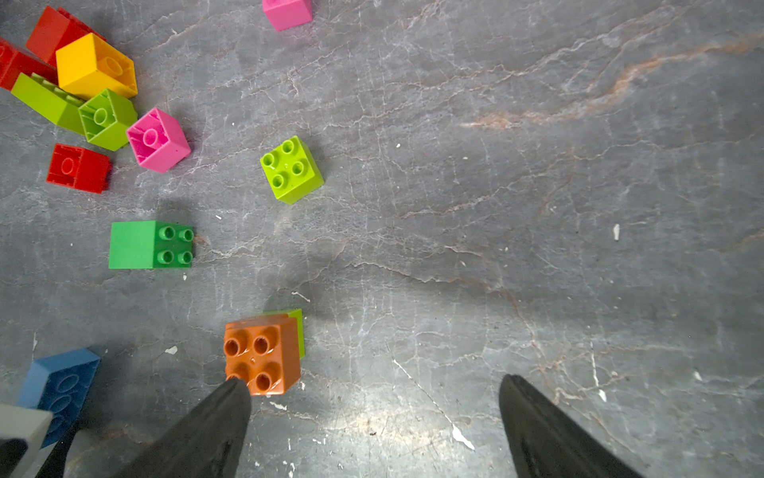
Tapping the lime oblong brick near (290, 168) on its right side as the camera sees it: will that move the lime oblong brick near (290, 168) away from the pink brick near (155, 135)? no
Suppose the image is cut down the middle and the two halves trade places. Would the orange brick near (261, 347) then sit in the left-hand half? no
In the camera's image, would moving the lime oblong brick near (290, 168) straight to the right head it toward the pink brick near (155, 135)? no
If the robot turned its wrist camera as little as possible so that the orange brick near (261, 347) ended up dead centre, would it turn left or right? left
